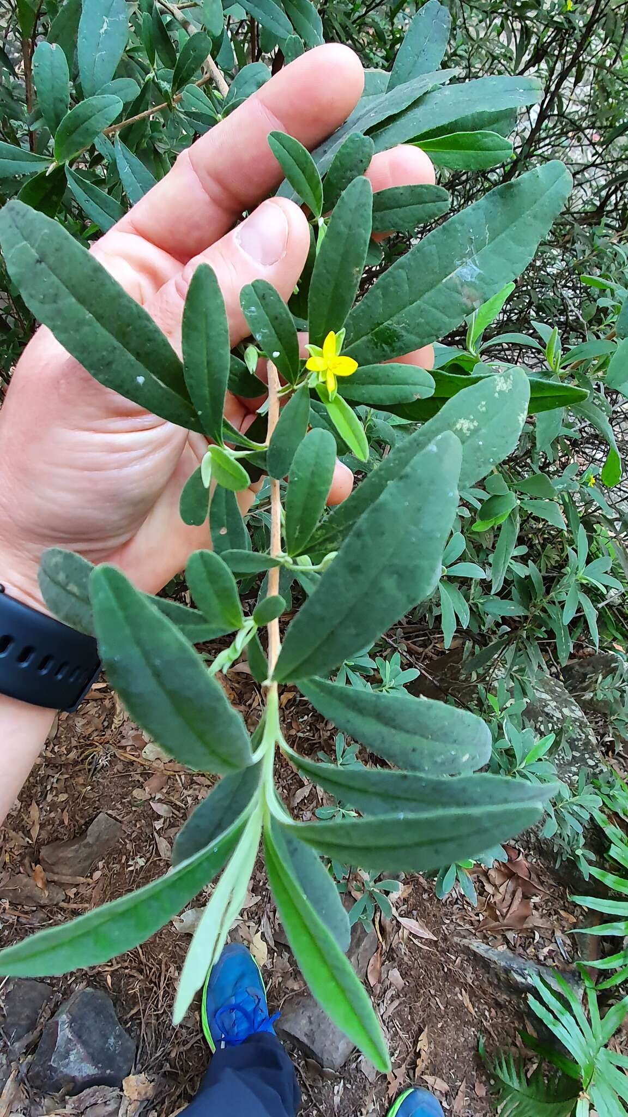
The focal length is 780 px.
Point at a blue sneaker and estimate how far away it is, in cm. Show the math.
Position in the image: (235, 1000)
Opposite edges: (231, 1045), (238, 943)
Apparent size = sqrt((238 - 231)^2 + (1045 - 943)^2) = 102 px
True size ≈ 13.2 cm
Distance from the camera = focal length * true size / apparent size = 780 * 13.2 / 102 = 100.9 cm
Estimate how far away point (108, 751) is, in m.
1.001
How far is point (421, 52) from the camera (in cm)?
42.6
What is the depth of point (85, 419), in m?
0.449
